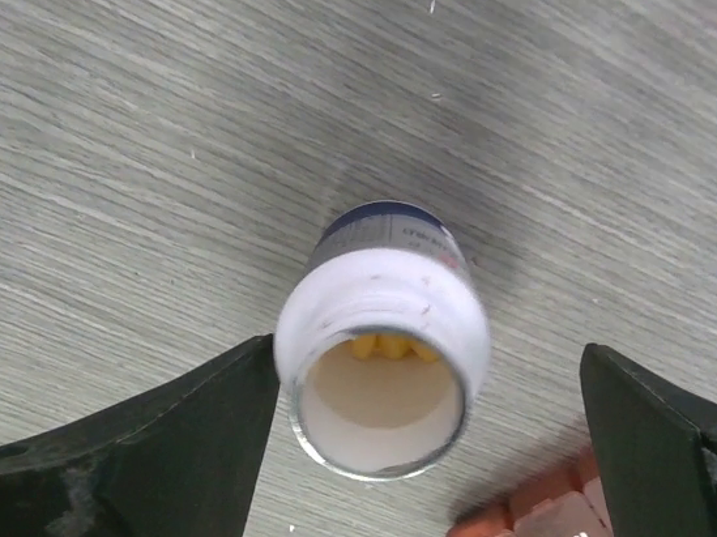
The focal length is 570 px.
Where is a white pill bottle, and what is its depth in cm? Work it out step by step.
Pixel: (378, 406)
Edges: (290, 295), (479, 390)
Size in the image = sqrt((479 - 290)**2 + (390 - 295)**2) = 212 px
Physical size ~ 4.5 cm
Distance = focal length * physical size / size in the image = 570 * 4.5 / 212 = 12.1 cm
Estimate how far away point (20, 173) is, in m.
0.174
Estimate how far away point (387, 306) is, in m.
0.113
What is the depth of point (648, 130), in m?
0.180
